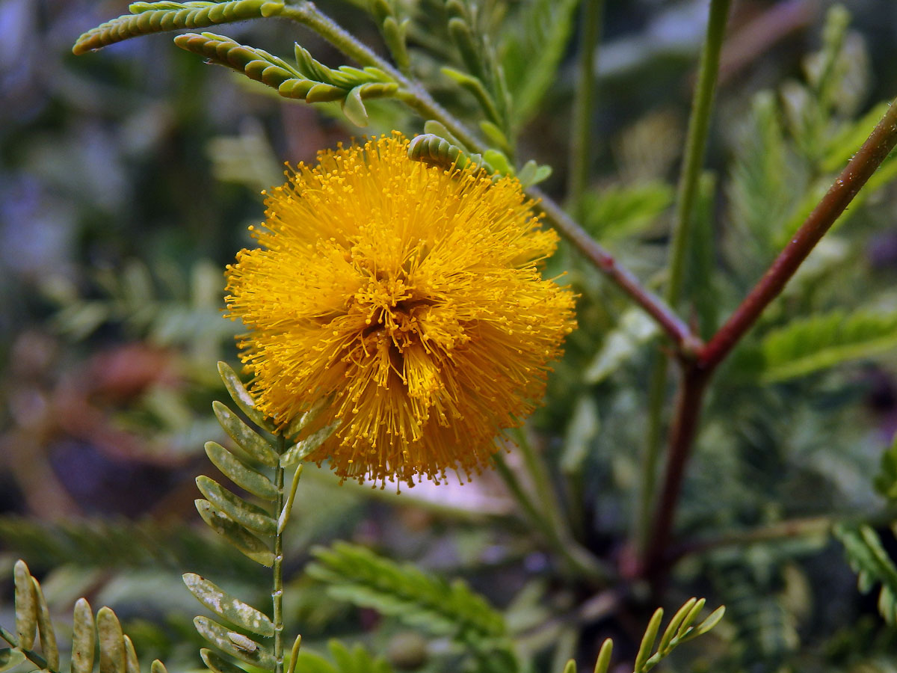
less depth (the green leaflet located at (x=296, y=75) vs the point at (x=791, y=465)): the green leaflet located at (x=296, y=75)
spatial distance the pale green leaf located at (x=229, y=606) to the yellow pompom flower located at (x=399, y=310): 1 inch
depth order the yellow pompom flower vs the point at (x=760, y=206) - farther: the point at (x=760, y=206)
